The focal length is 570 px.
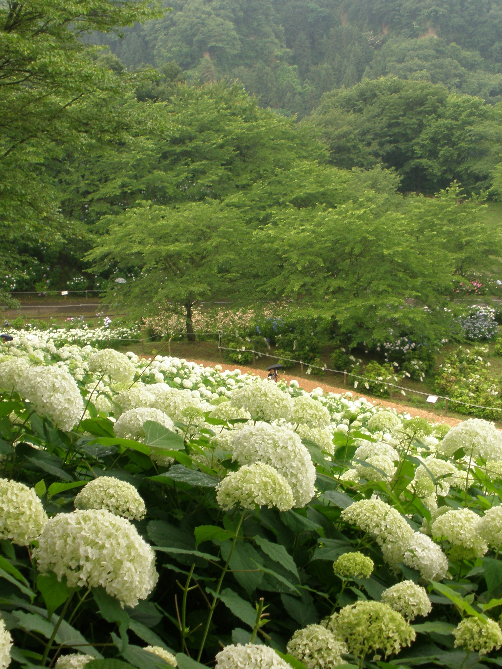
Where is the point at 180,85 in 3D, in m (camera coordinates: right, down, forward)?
(-3.87, -13.69, 31.77)

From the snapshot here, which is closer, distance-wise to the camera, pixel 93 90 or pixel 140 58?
pixel 93 90

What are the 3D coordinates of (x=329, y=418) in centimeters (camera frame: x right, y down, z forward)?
(34, 37, 250)

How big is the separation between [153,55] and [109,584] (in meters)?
79.6

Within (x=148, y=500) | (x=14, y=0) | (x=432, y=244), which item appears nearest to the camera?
(x=148, y=500)

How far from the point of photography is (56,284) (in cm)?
2791

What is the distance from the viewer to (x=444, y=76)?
63151mm

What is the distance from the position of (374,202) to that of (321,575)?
23.2 meters

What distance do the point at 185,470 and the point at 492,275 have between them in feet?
66.4

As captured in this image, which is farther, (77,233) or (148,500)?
(77,233)

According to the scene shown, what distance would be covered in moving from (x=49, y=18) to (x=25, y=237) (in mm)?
15680

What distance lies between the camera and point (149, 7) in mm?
12221

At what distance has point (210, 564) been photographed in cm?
165

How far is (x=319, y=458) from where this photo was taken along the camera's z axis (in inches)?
83.9

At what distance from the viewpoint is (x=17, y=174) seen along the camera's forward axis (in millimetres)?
10828

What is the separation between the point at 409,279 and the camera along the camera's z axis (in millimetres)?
15507

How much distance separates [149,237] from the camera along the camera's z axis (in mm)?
16472

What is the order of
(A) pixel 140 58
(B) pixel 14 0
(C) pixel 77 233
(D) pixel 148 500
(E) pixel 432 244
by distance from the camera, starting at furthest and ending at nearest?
(A) pixel 140 58, (E) pixel 432 244, (C) pixel 77 233, (B) pixel 14 0, (D) pixel 148 500

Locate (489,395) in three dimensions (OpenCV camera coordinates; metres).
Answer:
(5.78, 1.49, 13.82)

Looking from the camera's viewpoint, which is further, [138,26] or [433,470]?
[138,26]

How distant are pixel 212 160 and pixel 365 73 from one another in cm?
5157

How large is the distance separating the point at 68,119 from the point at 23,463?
10647 millimetres

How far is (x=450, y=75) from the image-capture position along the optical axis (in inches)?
2504
